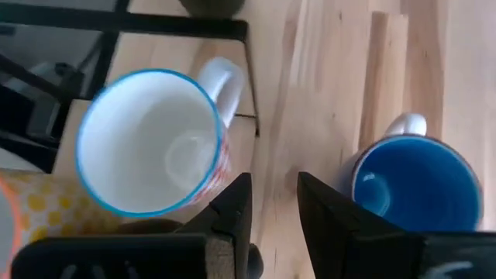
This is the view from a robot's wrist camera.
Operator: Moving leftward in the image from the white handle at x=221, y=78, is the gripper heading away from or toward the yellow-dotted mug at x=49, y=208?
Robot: toward
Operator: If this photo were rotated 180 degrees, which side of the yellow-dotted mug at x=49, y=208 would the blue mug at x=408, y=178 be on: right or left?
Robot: left
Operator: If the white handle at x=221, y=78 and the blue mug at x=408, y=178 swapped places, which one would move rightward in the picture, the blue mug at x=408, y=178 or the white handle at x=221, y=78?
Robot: the white handle
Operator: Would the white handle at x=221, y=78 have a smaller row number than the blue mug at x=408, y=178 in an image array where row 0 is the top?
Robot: yes
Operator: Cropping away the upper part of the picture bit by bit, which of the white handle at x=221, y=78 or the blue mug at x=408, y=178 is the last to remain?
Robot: the blue mug
